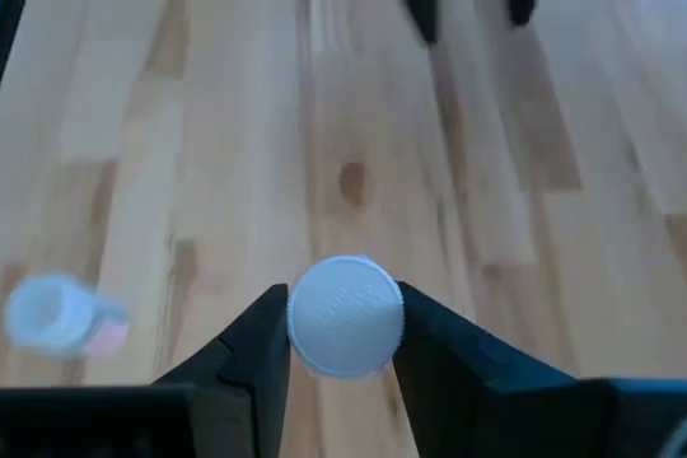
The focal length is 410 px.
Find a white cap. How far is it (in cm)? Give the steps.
Pixel: (344, 305)
Endpoints: (346, 256), (346, 377)
Size in the image = 377 - 256 = 121 px
Physical size ≈ 2.6 cm
Distance from the camera = focal length · physical size / size in the image = 410 · 2.6 / 121 = 8.8 cm
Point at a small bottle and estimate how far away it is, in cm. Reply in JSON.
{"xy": [64, 322], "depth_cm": 17.8}
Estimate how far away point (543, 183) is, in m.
0.270
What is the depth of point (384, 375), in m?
0.225
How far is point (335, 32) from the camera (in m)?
0.317
